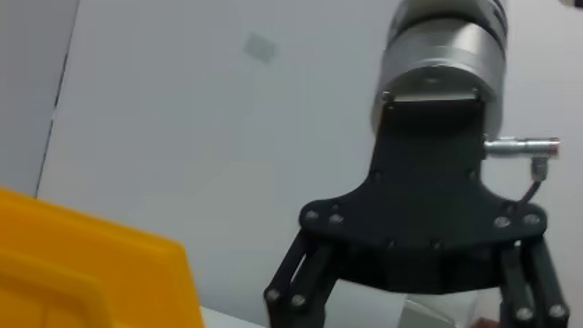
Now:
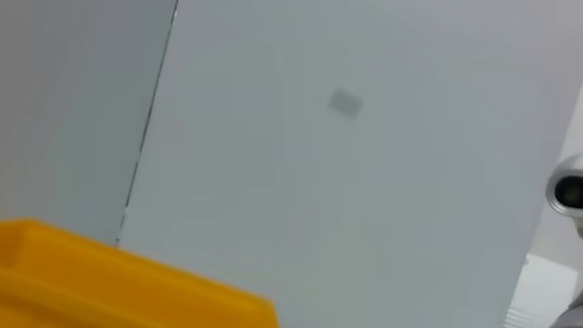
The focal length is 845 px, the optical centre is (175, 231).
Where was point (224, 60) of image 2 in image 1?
[139, 4]
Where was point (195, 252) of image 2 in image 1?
[115, 202]
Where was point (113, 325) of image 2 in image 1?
[12, 270]
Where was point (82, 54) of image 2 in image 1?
out of view
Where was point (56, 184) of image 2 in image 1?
out of view
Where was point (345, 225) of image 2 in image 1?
[263, 171]
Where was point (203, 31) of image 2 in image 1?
out of view
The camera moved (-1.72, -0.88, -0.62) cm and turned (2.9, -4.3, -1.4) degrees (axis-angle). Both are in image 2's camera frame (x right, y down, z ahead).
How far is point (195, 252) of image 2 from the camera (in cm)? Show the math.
Match in image 1: (115, 202)
Lens distortion: small
Corrected for the turn = (115, 202) rotated by (-2.9, 4.3, 1.4) degrees = (179, 244)
Disparity in x = 179 - 195 = -16 px
Pixels from centre = 179 - 175 = 4 px
Depth = (focal length * move right - pixels from centre * move ahead) / disparity = (845 * (-1.72) - 4 * (-0.62)) / (-16) = (-1453.4 - (-2.48)) / (-16) = -1450.92 / (-16) = 90.7 cm
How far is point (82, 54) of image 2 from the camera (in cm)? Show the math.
Match in image 1: out of view, so can't triangulate
Depth ≈ 74.7 cm
